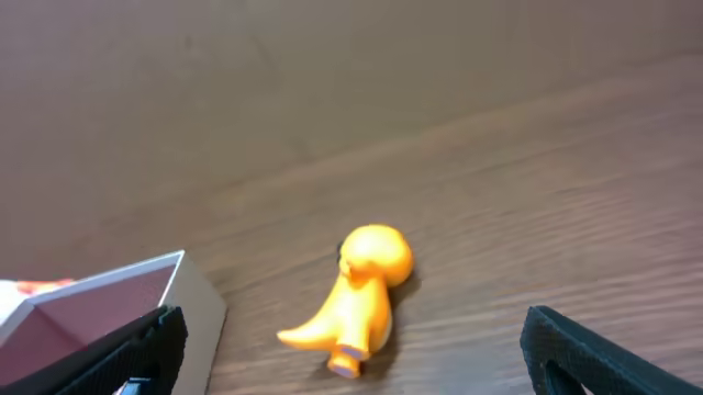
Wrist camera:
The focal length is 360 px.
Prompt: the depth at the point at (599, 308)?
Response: 27.2 centimeters

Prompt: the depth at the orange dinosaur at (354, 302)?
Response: 27.6 centimeters

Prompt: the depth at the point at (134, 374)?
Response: 7.6 centimeters

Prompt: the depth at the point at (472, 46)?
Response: 54.7 centimeters

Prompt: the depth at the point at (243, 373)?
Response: 32.2 centimeters

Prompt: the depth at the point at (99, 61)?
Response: 53.8 centimeters

